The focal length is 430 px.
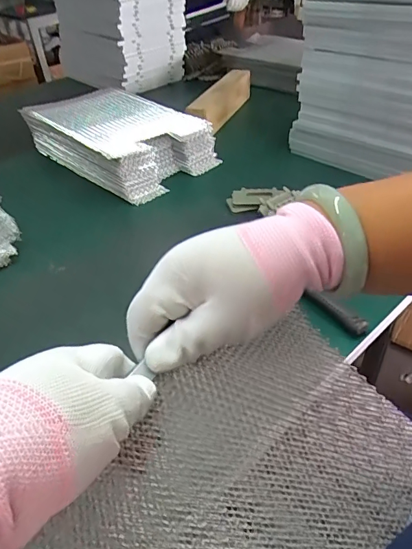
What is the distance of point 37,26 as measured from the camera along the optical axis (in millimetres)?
2256

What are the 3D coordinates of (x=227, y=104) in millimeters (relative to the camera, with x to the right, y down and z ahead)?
(48, -384, 976)

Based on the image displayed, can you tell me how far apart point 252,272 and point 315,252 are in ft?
0.122

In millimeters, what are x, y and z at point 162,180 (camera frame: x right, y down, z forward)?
(-76, -167, 766)

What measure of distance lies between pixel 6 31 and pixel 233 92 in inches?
64.89

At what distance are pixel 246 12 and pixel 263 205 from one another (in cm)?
171.4

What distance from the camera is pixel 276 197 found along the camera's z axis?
0.675 m

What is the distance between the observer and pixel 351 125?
710 millimetres

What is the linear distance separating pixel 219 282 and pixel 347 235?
0.258ft

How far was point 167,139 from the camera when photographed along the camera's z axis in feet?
2.460

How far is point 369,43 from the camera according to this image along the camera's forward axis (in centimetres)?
65.0

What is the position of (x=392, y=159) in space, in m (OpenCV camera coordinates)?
(0.302, -0.186, 0.699)

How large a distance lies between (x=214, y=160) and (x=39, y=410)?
2.302ft

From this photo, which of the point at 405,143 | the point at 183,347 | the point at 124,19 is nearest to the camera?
the point at 183,347

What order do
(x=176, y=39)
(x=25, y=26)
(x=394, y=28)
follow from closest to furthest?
(x=394, y=28)
(x=176, y=39)
(x=25, y=26)

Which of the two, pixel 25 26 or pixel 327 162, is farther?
pixel 25 26

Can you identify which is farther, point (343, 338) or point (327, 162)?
point (327, 162)

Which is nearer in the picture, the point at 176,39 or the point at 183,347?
the point at 183,347

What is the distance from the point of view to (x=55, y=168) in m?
0.873

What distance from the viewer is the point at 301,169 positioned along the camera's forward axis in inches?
33.10

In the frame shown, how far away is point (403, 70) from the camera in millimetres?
627

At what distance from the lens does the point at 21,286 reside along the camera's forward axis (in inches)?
23.50

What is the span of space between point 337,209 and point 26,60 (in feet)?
7.598
